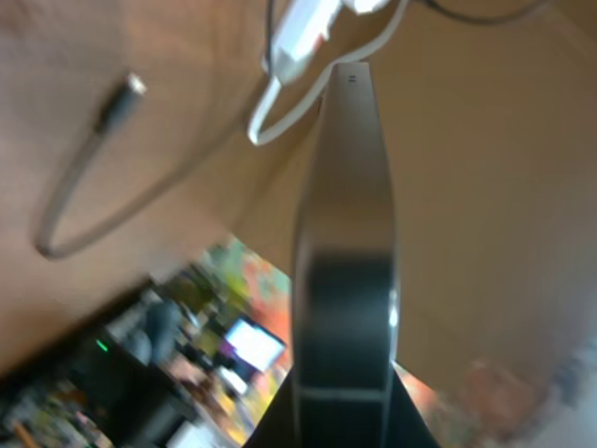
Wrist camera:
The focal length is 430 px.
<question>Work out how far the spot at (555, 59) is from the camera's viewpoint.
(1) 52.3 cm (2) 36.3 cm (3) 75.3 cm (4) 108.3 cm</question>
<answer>(3)</answer>
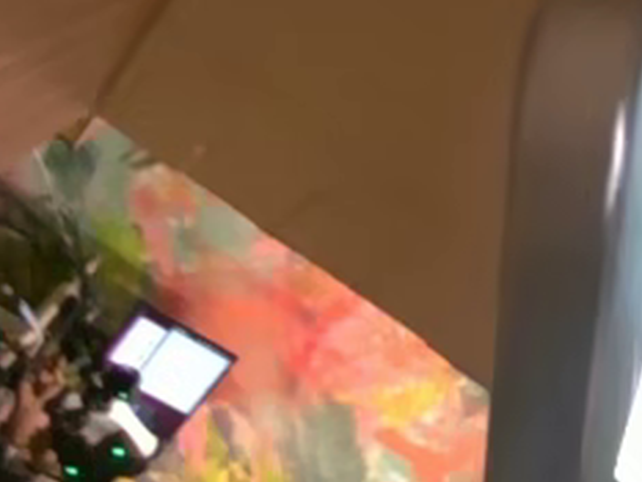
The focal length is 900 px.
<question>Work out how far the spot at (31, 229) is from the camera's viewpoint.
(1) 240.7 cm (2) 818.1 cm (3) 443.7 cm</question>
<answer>(1)</answer>
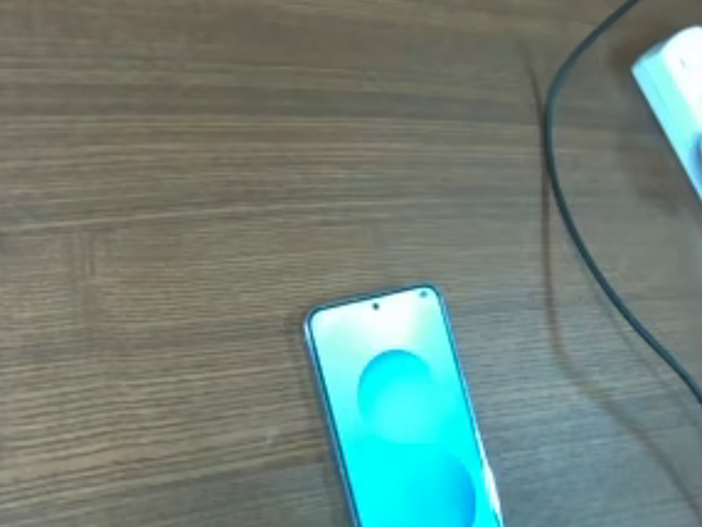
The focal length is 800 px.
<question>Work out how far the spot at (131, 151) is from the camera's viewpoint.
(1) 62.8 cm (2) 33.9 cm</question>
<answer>(2)</answer>
